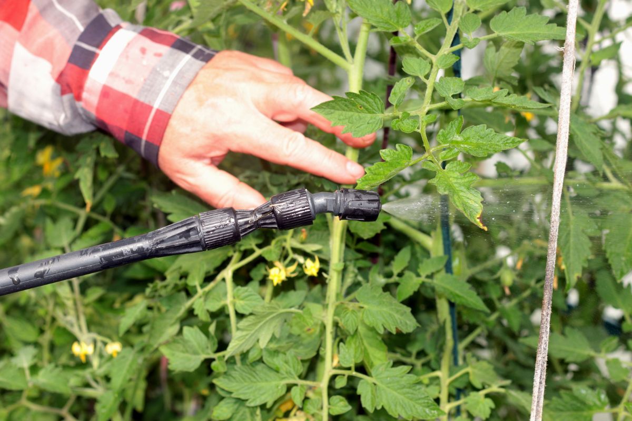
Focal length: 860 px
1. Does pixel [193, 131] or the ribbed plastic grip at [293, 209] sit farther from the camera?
Between pixel [193, 131] and the ribbed plastic grip at [293, 209], the object deeper in the scene is pixel [193, 131].
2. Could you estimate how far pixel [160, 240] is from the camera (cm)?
From where the picture was taken, pixel [160, 240] is about 62.7 centimeters away.
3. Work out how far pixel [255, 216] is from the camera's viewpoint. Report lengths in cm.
From the look of it, pixel [255, 216] is 64.2 centimeters from the camera.
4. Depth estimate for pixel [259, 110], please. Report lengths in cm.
From the lens, pixel [259, 110] is about 73.8 centimeters away.
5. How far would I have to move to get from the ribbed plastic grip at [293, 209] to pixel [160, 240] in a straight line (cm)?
The actual distance between the ribbed plastic grip at [293, 209] and pixel [160, 240] is close to 9.9 centimeters.
